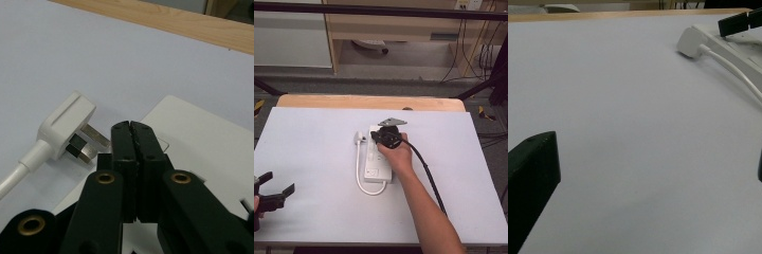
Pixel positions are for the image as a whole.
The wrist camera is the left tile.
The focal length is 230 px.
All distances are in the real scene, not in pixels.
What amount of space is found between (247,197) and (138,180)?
0.062 meters

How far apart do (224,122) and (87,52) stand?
0.151 metres

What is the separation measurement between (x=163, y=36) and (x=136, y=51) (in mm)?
37

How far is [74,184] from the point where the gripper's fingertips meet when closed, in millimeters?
47

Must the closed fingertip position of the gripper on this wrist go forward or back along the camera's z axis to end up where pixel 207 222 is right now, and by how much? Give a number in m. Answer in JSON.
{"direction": "back", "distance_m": 0.065}

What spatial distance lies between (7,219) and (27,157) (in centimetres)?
3.7

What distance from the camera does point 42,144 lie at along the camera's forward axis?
0.402ft

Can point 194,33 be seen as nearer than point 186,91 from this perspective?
No

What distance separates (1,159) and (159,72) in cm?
14.0

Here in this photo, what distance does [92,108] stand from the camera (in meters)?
0.131

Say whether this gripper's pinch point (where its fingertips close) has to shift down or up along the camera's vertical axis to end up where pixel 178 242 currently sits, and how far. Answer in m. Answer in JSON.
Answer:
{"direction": "down", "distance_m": 0.024}

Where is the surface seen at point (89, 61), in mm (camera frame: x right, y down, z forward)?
(-36, -61, 214)

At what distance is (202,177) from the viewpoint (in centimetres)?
10.9

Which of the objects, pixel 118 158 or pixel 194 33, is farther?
pixel 194 33

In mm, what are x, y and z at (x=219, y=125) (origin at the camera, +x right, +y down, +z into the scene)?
(50, -1, 128)

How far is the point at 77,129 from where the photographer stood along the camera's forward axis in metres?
0.129

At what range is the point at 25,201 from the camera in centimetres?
12.8

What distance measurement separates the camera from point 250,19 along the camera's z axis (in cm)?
146.8

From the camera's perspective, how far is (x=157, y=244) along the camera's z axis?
91mm

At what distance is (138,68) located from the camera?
20.4 cm

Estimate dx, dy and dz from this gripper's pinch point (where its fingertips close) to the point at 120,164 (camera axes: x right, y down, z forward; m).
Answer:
(-0.002, 0.004, -0.050)

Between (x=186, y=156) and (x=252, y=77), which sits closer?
(x=186, y=156)

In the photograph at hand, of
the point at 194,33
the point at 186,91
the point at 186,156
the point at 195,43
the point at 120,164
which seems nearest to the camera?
the point at 120,164

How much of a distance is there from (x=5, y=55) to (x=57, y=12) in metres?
0.099

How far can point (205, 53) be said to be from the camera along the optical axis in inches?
8.41

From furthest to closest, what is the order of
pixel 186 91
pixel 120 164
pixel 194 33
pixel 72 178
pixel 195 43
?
pixel 194 33 → pixel 195 43 → pixel 186 91 → pixel 72 178 → pixel 120 164

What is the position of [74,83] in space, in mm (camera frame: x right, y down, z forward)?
(-45, -38, 196)
